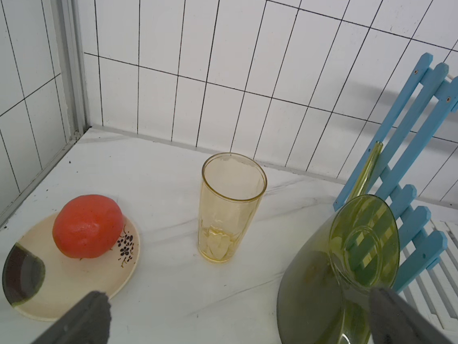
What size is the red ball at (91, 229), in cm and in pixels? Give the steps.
True size ≈ 7.5 cm
Opposite edges: (66, 204), (110, 248)
Size in pixels = √((110 − 66)² + (248 − 204)²) = 62 px
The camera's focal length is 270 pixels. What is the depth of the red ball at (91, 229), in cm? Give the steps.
Distance = focal length × true size / size in pixels = 270 × 7.5 / 62 = 32.7 cm
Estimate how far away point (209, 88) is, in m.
0.539
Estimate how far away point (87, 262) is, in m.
0.351
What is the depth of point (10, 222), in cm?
37.4
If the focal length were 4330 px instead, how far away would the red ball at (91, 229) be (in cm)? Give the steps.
Distance = focal length × true size / size in pixels = 4330 × 7.5 / 62 = 523.8 cm
